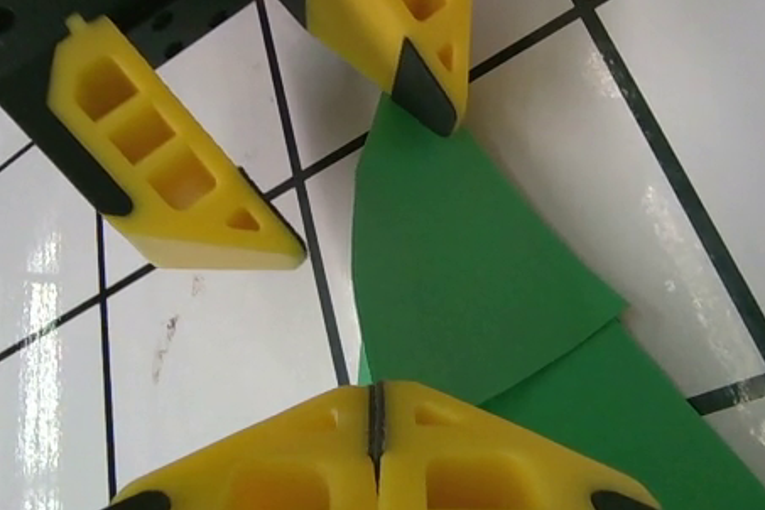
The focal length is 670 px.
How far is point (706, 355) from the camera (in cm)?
13.7
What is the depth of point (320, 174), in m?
0.212
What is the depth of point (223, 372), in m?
0.211
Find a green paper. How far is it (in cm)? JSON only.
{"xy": [475, 298], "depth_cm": 15.8}
